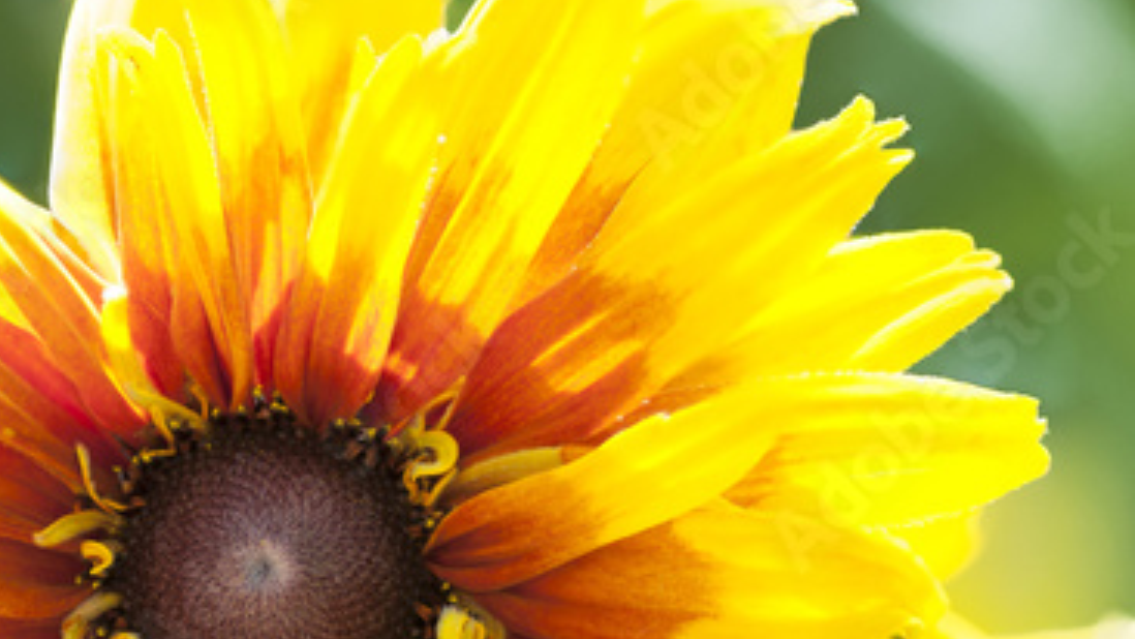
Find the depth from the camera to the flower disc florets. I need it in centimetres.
15.2 centimeters, roughly.

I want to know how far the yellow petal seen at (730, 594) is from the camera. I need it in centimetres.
Roughly 14.3 centimeters from the viewpoint.

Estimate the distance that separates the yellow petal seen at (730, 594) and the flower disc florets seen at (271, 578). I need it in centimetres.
2.7 centimeters

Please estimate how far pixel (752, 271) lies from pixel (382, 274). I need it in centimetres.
I get 2.1 centimeters.

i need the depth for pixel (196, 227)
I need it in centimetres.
14.8 centimeters or so.

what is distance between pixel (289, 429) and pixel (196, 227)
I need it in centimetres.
Close to 1.6 centimeters.

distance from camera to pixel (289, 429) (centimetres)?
About 15.8 centimeters.

